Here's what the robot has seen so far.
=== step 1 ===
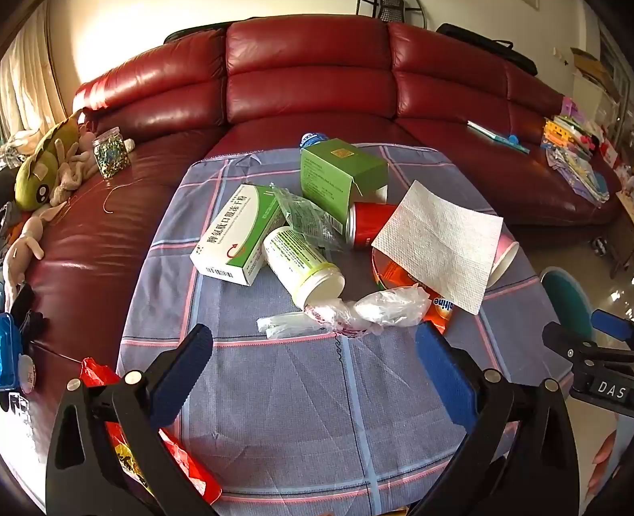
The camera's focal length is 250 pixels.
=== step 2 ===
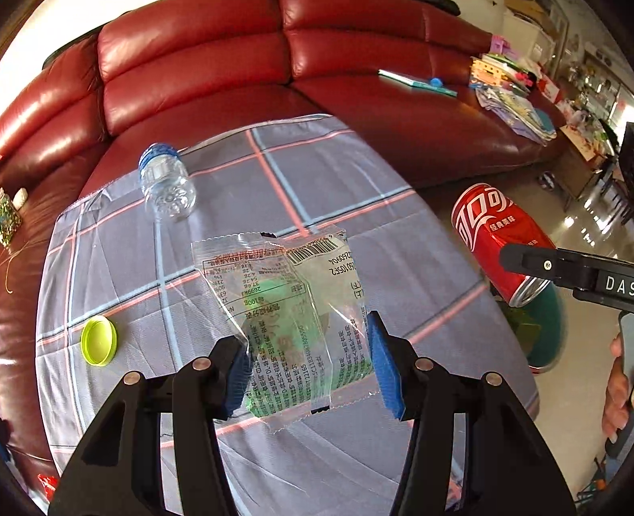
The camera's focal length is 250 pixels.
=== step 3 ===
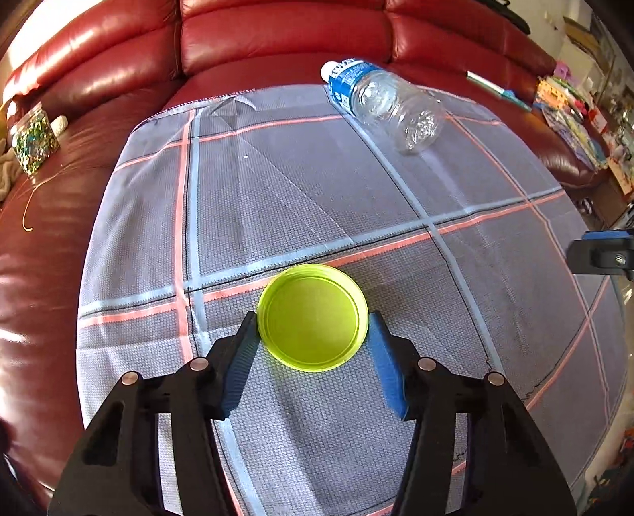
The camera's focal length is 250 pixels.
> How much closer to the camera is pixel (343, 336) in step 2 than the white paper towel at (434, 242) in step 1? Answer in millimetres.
152 millimeters.
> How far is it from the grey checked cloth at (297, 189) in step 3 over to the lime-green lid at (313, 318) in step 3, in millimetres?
Around 94 millimeters.
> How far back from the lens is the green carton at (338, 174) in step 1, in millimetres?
Around 258 millimeters.
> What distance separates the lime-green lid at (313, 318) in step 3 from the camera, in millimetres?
Around 122 millimeters.
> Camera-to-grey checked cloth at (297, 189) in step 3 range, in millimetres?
Around 172 millimeters.
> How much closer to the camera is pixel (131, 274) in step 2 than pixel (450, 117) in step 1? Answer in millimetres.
634 millimeters.
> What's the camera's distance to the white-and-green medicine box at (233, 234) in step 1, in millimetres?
Around 265 millimeters.
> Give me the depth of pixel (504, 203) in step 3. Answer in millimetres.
Around 187 millimeters.
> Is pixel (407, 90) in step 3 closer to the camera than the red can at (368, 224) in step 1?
Yes.
